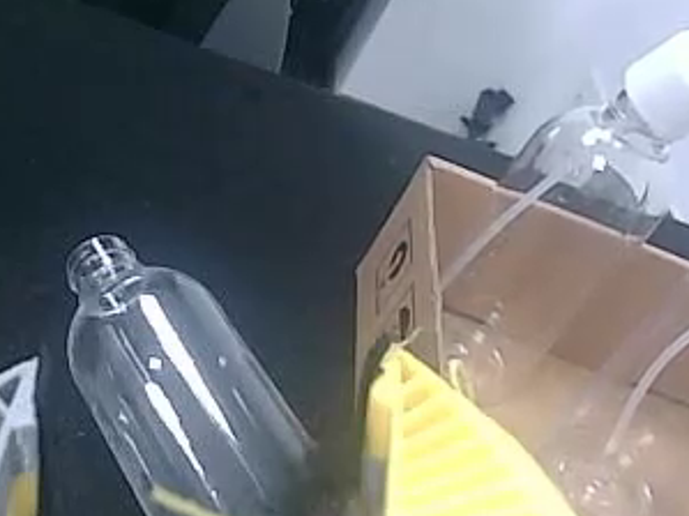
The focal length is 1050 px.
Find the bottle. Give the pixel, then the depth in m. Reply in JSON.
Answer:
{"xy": [194, 452], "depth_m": 0.226}

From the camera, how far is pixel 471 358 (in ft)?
1.119

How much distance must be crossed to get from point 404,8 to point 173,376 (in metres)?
1.714

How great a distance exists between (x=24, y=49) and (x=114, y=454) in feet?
0.609

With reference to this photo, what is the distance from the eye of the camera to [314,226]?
1.243 ft

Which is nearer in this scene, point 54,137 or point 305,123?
point 54,137

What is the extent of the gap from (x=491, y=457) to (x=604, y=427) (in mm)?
231

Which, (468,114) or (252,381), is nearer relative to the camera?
(252,381)

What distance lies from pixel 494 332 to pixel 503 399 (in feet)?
0.070

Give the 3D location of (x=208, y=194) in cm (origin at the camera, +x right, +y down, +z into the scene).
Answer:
(-4.7, -2.2, 36.5)

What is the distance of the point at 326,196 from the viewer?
39.7 centimetres

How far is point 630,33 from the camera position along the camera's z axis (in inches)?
63.09

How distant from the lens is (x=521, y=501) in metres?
0.108

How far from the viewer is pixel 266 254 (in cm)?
35.4

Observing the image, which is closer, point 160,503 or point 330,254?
point 160,503

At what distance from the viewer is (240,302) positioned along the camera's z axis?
1.082ft

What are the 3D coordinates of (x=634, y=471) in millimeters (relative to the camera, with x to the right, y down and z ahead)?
(87, 65, 345)

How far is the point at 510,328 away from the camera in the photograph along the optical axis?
13.64 inches
